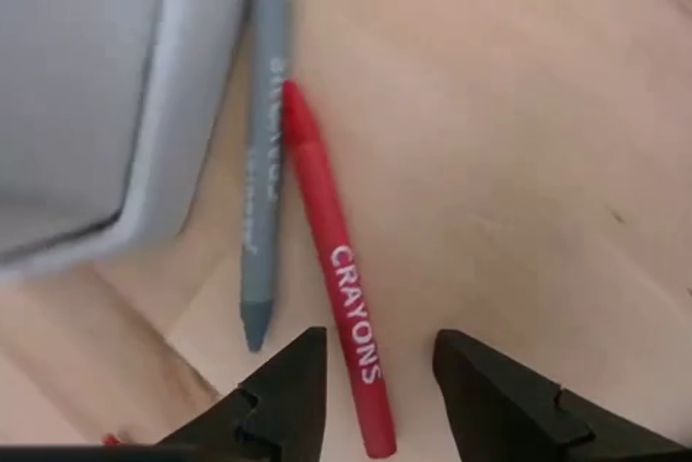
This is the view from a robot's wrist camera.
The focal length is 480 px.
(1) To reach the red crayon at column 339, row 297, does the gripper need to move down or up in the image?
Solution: up
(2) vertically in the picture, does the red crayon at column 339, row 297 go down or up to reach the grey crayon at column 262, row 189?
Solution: up
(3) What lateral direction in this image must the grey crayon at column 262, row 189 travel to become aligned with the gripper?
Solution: right
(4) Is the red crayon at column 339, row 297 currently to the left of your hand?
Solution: yes
